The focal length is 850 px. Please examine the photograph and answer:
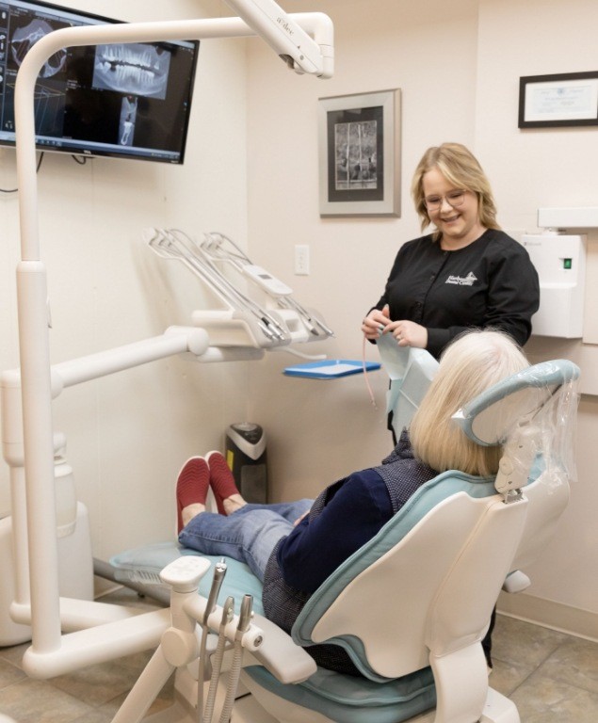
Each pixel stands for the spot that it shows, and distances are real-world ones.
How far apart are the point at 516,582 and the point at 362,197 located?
63.3 inches

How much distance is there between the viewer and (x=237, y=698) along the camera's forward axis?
194 cm

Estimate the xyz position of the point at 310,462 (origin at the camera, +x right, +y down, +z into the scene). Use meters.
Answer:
(0.05, 0.41, 3.45)

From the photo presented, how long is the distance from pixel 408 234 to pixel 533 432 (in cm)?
168

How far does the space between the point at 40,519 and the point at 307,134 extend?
6.64ft

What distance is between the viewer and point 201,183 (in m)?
3.30

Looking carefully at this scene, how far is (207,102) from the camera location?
3.27 meters

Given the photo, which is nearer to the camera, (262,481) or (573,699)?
(573,699)

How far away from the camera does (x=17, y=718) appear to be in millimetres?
2295

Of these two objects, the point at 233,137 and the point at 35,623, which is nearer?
the point at 35,623

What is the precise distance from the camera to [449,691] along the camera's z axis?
5.26 ft

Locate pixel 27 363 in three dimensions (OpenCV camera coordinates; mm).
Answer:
(-544, 5, 1706)

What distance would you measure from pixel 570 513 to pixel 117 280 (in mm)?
1726

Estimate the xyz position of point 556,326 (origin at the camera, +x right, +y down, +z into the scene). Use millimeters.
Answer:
(782, -107, 2588)

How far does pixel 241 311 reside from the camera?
286 cm

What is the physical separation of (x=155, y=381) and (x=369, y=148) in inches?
46.0

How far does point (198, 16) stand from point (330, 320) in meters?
1.27

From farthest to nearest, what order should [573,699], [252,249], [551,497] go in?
1. [252,249]
2. [573,699]
3. [551,497]

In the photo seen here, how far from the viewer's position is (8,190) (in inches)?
103

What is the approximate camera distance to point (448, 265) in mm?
2586

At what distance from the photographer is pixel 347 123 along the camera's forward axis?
10.3 feet

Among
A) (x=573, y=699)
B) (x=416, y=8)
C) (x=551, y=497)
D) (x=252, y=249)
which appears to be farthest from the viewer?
(x=252, y=249)

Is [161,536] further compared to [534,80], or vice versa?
[161,536]
